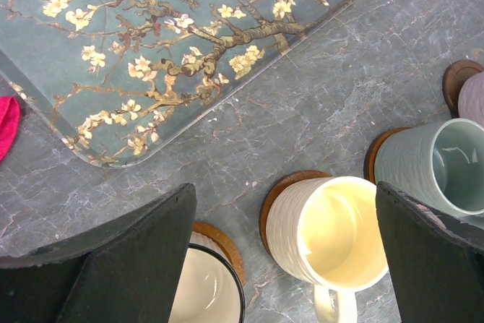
1. Should the TCP slide left or right to align with the cup at (458, 164)? Answer in a sentence.
Aligning the TCP with the cup at (458, 164) requires a shift to the right.
